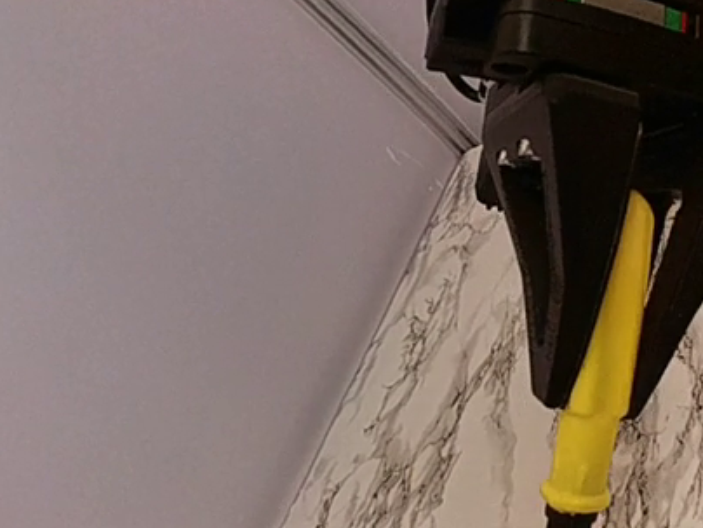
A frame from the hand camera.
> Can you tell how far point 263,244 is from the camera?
69.6 centimetres
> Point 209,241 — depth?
66.1 centimetres
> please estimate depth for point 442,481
45.2 centimetres
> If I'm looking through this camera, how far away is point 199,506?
57.9 centimetres
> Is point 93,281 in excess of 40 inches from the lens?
no
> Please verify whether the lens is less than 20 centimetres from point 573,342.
yes
